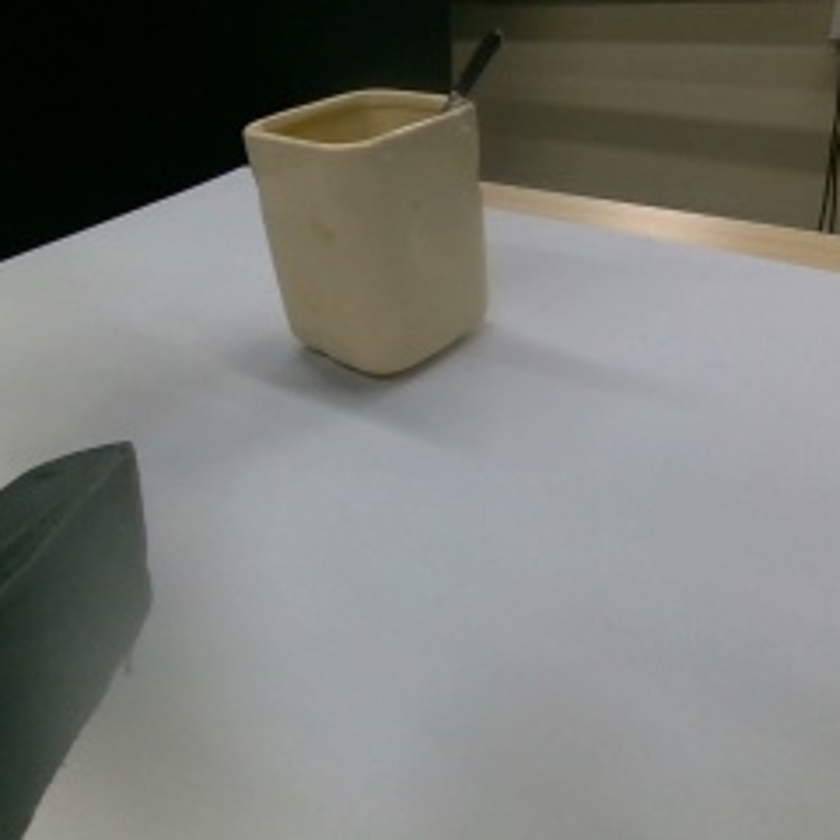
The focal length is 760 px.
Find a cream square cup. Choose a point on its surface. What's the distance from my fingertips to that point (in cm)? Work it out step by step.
Where the fingertips would meet: pixel (499, 463), depth ~ 11.2 cm
Cream square cup: pixel (362, 155), depth ~ 28.8 cm
Forward = object depth - fingertip depth = 28.8 - 11.2 = 17.6 cm
Right of the fingertips ~ -3.8 cm
Down from the fingertips ~ -10.6 cm
Total distance = sqrt(forward**2 + right**2 + down**2) = sqrt(17.6**2 + (-3.8)**2 + (-10.6)**2) = 20.9 cm
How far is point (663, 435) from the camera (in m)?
0.297
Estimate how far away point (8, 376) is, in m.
0.394
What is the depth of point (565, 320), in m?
0.382
